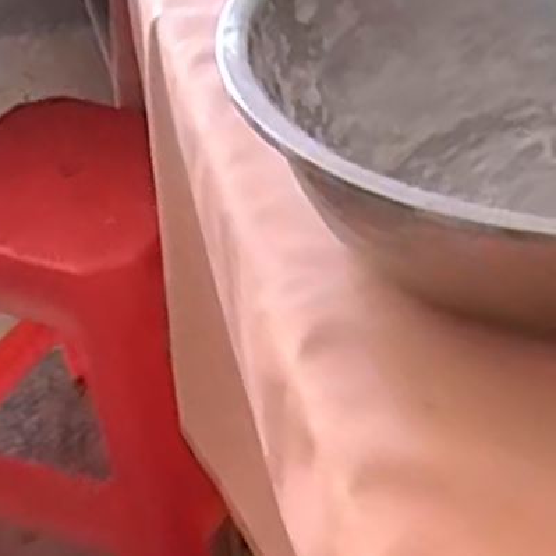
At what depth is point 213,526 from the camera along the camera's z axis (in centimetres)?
114.1

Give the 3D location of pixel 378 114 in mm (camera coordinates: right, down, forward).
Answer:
(60, -96, 630)

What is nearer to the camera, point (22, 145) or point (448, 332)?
point (448, 332)

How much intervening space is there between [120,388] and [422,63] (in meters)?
0.550

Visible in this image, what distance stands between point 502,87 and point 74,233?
0.484 m

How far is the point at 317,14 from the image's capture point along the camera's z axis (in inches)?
23.66

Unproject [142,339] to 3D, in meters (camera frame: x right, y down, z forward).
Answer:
(-0.130, 0.061, 1.035)

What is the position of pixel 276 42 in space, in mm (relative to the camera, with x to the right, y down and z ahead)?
(0, -122, 561)

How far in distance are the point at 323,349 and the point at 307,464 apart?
0.055 m

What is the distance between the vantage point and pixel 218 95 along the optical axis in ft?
2.170

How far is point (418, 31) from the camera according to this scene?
0.643 m

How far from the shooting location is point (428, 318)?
0.454 meters

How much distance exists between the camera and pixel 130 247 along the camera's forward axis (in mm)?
1002

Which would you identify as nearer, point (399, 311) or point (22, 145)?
point (399, 311)

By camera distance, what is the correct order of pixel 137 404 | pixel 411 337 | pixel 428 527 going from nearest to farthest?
pixel 428 527 < pixel 411 337 < pixel 137 404

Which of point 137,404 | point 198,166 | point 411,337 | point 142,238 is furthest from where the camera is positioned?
point 137,404

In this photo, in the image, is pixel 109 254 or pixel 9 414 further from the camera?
pixel 9 414

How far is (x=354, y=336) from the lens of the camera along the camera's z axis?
465 millimetres

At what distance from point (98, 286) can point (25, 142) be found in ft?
0.662

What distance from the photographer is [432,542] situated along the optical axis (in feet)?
1.275

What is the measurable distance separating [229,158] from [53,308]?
0.443 meters

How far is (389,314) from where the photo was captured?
0.458m

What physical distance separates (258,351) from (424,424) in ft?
0.357
